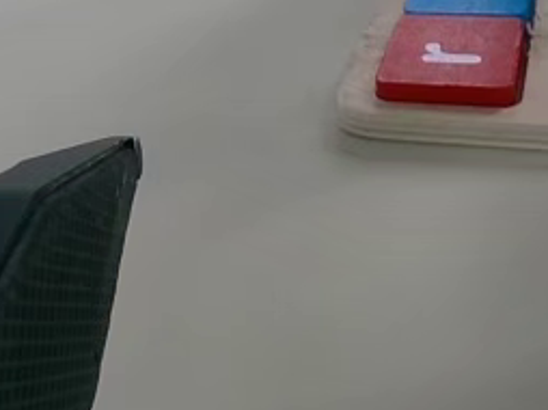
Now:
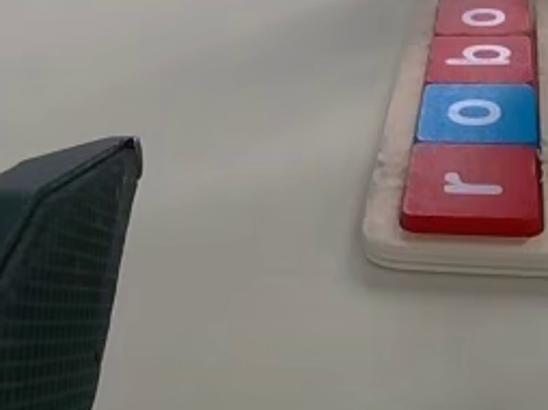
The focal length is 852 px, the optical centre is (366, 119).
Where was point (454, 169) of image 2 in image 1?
[437, 39]
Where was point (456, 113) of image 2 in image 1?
out of view
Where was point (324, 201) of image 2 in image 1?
[305, 76]
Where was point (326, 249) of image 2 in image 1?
[301, 121]
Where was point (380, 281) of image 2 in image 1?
[351, 152]
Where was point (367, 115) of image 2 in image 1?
out of view
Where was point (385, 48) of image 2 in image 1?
out of view
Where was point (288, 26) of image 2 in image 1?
out of view
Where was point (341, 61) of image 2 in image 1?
out of view
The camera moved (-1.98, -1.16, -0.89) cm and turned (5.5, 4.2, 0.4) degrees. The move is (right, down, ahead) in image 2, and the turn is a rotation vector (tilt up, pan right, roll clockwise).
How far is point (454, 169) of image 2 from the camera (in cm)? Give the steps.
In image 1: (437, 39)
Lens distortion: small
With the camera's turn undone = (437, 39) rotated by (-5.5, -4.2, -0.4) degrees = (374, 121)
Shift in x = 374 - 454 = -80 px
Pixels from centre = 374 - 366 = 8 px
Depth = (focal length * move right - pixels from centre * move ahead) / shift = (852 * (-1.98) - 8 * (-0.89)) / (-80) = (-1686.96 - (-7.12)) / (-80) = -1679.84 / (-80) = 21.0 cm
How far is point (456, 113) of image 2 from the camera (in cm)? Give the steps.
In image 1: out of view, so can't triangulate
Estimated depth ≈ 22.9 cm
